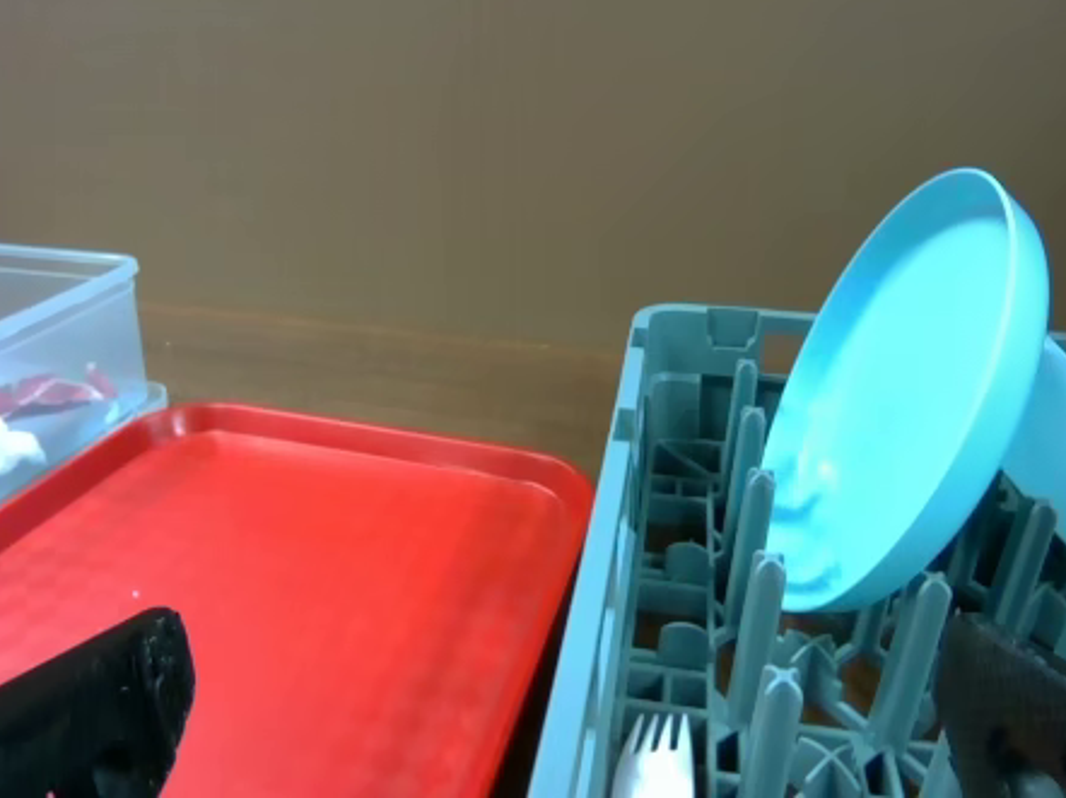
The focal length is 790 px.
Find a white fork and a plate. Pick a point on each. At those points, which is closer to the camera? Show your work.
White fork: pixel (649, 760), depth ≈ 24.5 cm
Plate: pixel (910, 389), depth ≈ 31.7 cm
Comparison: 24.5 < 31.7
Closer: white fork
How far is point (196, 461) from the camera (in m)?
0.472
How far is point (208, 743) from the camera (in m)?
0.295
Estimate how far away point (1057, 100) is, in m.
0.503
